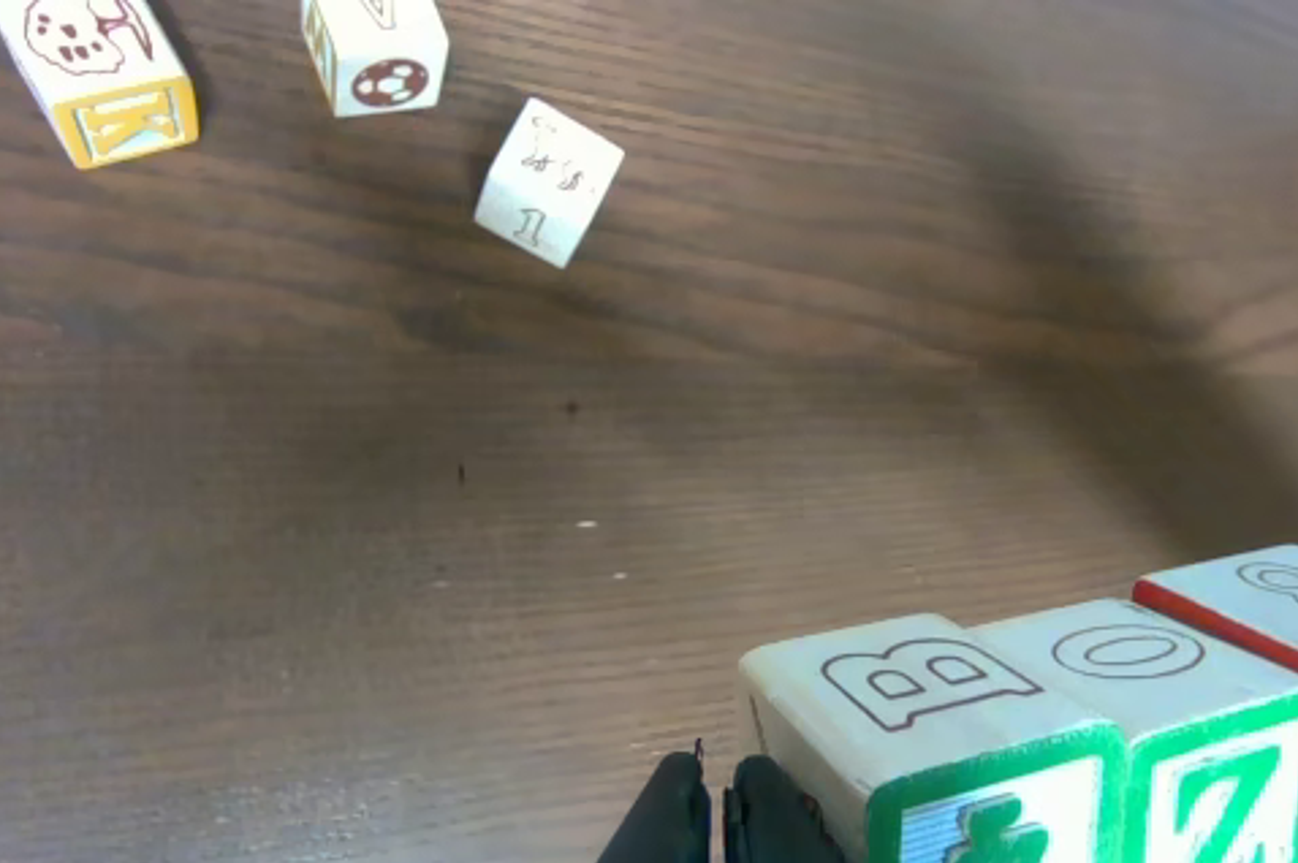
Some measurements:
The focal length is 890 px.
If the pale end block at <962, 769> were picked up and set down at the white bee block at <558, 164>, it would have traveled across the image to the left.
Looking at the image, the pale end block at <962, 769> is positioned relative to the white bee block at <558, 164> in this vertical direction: down.
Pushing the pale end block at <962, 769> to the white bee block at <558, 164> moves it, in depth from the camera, farther
